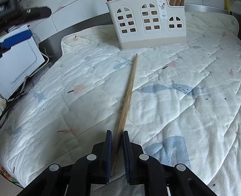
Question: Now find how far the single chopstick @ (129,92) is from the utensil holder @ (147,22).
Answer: Roughly 0.201m in a straight line.

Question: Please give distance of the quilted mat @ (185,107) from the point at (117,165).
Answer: I'd say 0.102m.

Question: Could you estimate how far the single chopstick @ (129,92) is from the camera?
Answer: Somewhere near 0.174m.

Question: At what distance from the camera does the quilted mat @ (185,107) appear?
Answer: The depth is 0.133m.

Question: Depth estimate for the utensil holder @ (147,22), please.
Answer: About 0.253m from the camera.

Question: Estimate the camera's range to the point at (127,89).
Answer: 0.185m from the camera.

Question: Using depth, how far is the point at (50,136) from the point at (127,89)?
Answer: Roughly 0.137m in a straight line.

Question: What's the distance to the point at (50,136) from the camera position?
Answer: Around 0.152m.

